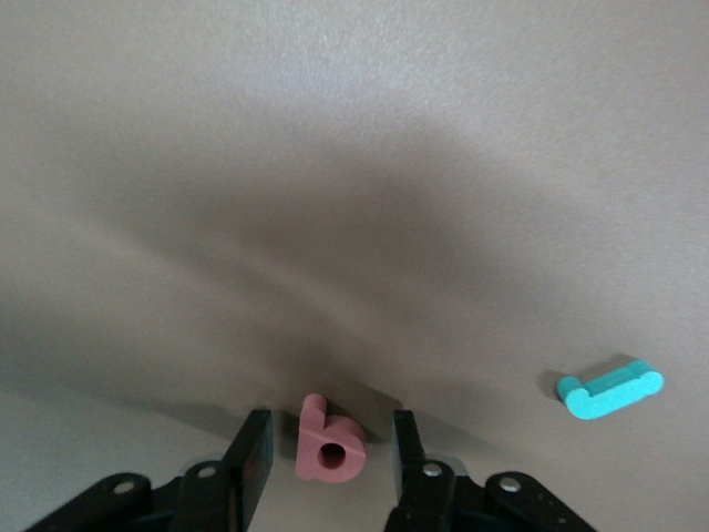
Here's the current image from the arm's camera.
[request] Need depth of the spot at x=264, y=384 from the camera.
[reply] around 15.2 centimeters
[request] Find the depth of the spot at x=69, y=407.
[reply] around 15.5 centimeters
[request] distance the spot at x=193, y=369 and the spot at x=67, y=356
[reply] around 4.4 centimeters
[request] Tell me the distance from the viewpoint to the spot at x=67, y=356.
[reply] around 14.8 centimeters
